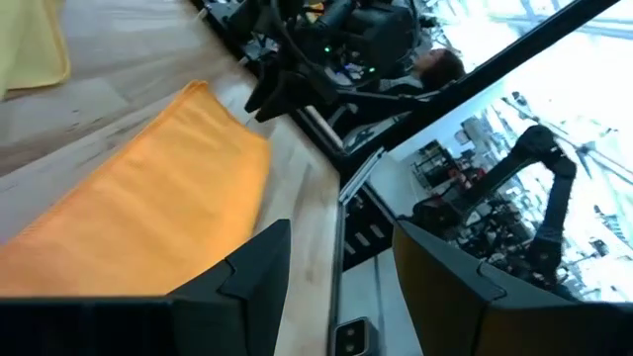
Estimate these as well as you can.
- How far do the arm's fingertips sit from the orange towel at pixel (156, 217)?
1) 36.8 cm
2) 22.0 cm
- 2)
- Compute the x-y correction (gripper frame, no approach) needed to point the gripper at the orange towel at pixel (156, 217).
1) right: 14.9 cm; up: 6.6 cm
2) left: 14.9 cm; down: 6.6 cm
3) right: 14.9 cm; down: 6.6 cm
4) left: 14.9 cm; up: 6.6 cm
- 2)
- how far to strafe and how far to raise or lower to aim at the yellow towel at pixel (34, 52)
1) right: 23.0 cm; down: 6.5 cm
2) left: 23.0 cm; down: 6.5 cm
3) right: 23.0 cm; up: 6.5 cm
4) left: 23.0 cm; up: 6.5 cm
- 4)
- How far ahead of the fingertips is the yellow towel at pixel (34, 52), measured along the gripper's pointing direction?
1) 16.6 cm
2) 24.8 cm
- 1)
